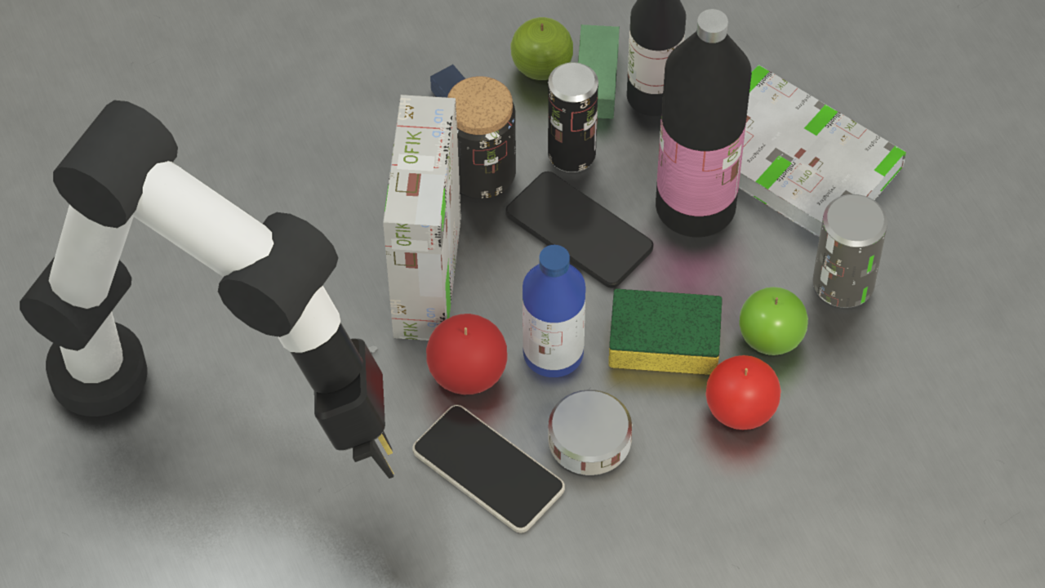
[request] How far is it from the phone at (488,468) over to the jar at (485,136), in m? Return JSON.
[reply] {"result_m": 0.36}
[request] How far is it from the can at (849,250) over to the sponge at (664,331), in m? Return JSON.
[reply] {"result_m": 0.21}
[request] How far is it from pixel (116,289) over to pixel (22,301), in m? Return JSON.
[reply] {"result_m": 0.09}
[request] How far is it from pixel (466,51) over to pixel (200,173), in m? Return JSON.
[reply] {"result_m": 0.34}
